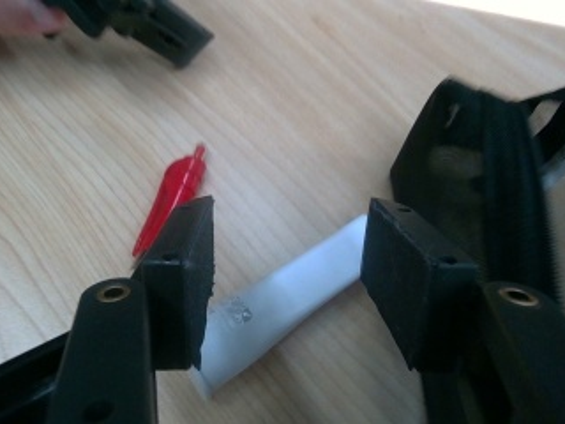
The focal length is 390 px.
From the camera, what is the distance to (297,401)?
0.452 ft

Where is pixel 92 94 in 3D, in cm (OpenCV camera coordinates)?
(-9.6, -5.9, 18.6)

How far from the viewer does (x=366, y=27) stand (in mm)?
254

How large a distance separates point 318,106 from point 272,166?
50 mm

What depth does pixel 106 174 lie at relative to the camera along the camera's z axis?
0.545 feet

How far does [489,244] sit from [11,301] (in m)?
0.158

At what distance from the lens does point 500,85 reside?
24.9cm

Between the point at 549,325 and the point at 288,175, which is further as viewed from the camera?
the point at 288,175

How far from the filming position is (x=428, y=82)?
0.238 metres

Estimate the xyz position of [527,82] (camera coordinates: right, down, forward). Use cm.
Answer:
(15.5, -8.3, 25.6)

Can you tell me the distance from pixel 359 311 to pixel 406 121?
11.4 cm

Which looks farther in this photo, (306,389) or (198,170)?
(198,170)

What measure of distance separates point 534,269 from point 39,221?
6.52 inches

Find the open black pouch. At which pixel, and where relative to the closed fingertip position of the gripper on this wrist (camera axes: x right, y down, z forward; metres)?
(488, 166), offset (0.057, -0.019, -0.001)

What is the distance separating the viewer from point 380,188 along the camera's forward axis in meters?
0.192

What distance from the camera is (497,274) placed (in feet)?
0.313

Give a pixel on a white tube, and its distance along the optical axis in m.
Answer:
(293, 292), 0.137 m

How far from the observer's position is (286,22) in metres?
0.243

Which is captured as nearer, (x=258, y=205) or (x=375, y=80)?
(x=258, y=205)
